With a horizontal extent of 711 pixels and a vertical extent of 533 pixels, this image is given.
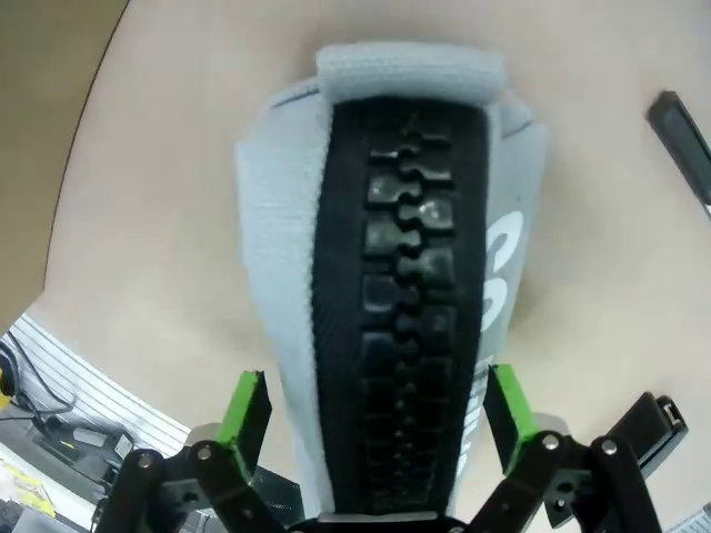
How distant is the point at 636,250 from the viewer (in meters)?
0.14

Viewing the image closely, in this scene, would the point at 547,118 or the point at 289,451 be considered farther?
the point at 289,451

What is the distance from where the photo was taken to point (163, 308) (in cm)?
17.0

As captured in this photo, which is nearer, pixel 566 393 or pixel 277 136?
pixel 277 136

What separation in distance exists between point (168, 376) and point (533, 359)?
18.6 centimetres

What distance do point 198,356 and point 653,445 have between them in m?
0.26

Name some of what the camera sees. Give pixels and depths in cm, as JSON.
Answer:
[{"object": "grey pouch", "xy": [394, 278], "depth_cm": 6.8}]

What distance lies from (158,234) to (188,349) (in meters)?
0.06

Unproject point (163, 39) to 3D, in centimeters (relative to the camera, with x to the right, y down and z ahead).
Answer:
(-6.6, -8.1, 11.0)

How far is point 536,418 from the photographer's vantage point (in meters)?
0.11

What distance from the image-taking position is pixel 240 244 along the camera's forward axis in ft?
0.49

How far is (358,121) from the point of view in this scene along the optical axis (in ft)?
0.23

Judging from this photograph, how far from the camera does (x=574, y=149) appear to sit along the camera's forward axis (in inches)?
4.76

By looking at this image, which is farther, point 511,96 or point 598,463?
point 511,96

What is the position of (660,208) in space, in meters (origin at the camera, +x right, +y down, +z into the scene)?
(0.123, -0.027, 0.127)

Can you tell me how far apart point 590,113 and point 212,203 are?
14.0 cm

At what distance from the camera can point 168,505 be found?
0.282 feet

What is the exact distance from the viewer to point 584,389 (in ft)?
0.59
